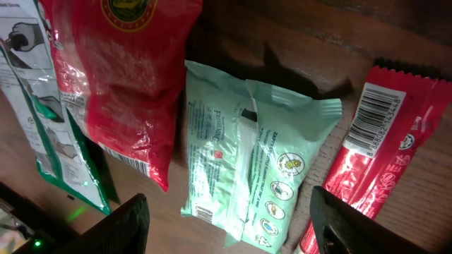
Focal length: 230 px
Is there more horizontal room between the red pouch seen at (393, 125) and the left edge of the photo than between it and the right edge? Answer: yes
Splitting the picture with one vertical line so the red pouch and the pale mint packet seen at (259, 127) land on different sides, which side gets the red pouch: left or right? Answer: right
